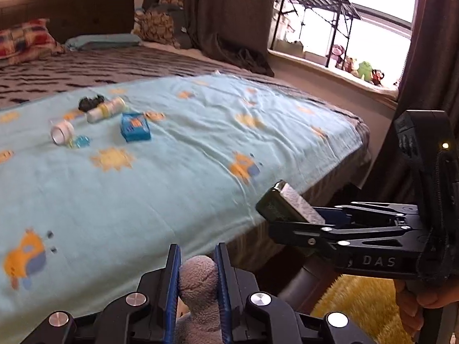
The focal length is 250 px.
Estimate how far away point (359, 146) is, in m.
0.621
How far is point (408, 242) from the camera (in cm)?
10.6
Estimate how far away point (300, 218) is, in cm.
18.3
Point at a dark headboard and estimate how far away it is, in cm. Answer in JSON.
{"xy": [83, 11], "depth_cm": 142.2}
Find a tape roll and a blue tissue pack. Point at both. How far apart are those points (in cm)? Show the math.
Tape roll: at (60, 131), depth: about 33.9 cm
Blue tissue pack: at (133, 122), depth: about 39.3 cm
Offset in the image plane: about 10.7 cm
Depth offset = 39.3 - 33.9 = 5.4 cm
Total distance = sqrt(offset in the image plane^2 + depth offset^2) = sqrt(10.7^2 + 5.4^2) = 12.0 cm
